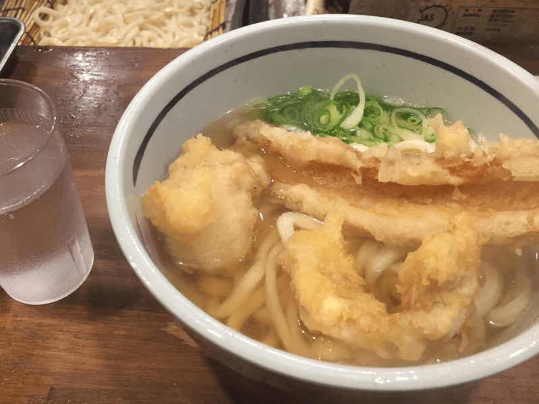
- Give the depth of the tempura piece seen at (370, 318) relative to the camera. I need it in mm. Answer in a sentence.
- Relative to the camera, the tempura piece seen at (370, 318) sits at a depth of 256 millimeters.
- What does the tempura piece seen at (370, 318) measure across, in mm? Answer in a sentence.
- The real width of the tempura piece seen at (370, 318) is roughly 75 millimeters.
